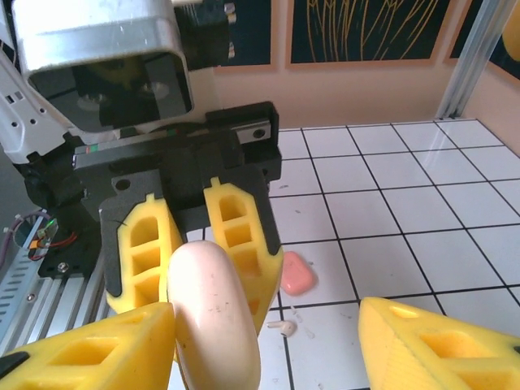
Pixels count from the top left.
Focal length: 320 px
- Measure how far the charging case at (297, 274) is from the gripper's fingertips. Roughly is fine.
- 33 cm
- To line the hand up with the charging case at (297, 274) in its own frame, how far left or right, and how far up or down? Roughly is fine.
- right: 5 cm, down: 20 cm
